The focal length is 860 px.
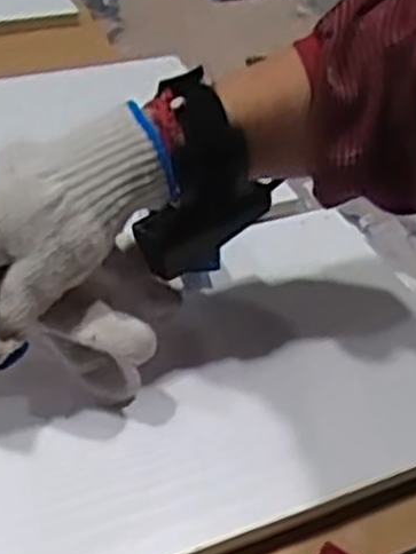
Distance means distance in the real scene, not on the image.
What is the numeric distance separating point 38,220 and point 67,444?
119 mm

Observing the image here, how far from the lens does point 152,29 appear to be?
2.676 feet

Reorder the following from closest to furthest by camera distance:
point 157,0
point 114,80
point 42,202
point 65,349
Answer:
1. point 42,202
2. point 65,349
3. point 114,80
4. point 157,0

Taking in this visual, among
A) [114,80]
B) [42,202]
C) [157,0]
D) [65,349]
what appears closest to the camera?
[42,202]

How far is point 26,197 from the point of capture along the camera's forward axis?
37.1 centimetres

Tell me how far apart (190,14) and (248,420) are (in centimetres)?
49.8

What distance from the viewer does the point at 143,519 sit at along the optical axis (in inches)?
16.65

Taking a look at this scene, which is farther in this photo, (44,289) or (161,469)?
(161,469)

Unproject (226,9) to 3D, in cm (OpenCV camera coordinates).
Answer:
(1.5, -24.8, 85.0)

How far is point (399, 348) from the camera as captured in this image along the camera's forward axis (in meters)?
0.50

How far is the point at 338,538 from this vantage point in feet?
1.43

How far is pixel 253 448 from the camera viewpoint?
446 millimetres

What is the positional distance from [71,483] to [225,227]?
0.15 m

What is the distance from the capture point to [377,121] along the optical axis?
40.5 centimetres

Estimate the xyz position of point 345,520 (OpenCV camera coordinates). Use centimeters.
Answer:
(7.2, 12.7, 44.2)

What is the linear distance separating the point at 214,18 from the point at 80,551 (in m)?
0.58

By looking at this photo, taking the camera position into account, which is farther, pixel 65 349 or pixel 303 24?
pixel 303 24

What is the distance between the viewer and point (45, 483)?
41.2cm

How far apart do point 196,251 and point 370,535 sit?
0.17 m

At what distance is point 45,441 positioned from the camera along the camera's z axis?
0.42m

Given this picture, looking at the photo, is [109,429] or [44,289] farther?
[109,429]

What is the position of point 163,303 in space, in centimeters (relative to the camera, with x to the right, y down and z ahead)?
(-2.4, 1.5, 46.5)

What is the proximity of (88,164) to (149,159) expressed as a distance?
27mm
